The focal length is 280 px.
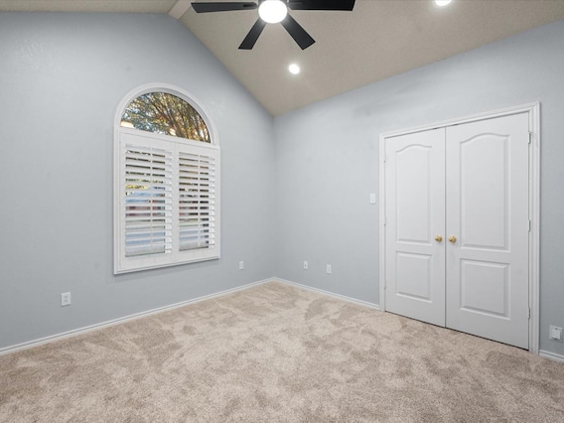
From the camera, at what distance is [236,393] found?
6.32 feet

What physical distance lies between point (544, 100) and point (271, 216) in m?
3.45

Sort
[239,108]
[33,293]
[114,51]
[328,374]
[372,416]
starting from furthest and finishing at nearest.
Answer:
[239,108] → [114,51] → [33,293] → [328,374] → [372,416]

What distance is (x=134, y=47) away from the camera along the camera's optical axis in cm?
320

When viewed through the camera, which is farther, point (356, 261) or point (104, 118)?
point (356, 261)

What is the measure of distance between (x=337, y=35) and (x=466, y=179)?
2.03 metres

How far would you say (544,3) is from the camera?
2.33 m

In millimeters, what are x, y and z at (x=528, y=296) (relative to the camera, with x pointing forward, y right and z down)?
(2566, 2165, 746)

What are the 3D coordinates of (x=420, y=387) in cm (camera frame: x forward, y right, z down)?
(202, 96, 123)

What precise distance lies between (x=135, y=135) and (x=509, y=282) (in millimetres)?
4052

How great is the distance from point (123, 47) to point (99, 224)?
1982 mm

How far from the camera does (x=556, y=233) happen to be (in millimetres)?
2432

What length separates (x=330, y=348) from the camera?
101 inches

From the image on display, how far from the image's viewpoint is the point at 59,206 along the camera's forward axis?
269 centimetres

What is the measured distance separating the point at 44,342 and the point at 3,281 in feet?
2.19

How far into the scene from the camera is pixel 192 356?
7.84ft

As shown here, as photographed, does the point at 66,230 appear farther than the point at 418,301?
No

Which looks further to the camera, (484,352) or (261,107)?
(261,107)

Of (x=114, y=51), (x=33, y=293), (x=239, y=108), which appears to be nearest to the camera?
(x=33, y=293)

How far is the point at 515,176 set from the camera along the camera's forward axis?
2607 millimetres

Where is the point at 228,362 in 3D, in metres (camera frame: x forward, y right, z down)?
(2.30, -0.43, 1.23)

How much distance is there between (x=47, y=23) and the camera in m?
2.62

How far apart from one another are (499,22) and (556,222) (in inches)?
70.5
